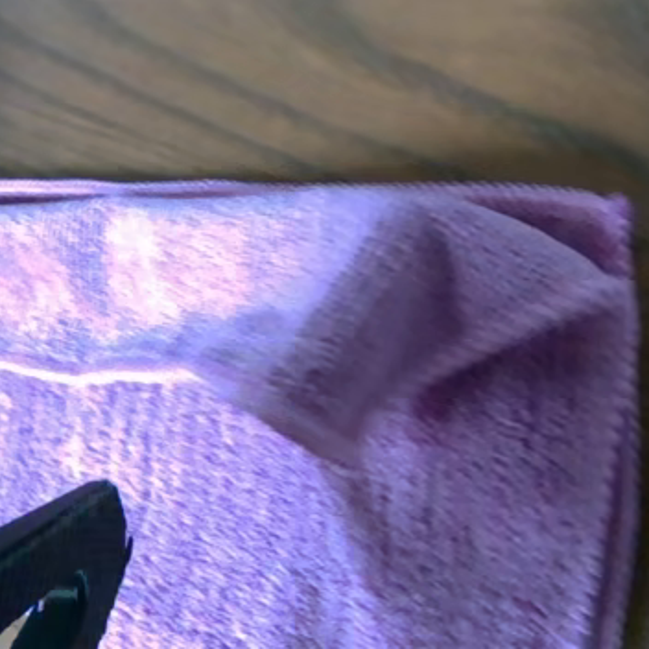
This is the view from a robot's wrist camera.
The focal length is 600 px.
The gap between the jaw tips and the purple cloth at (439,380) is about 3.0 centimeters.
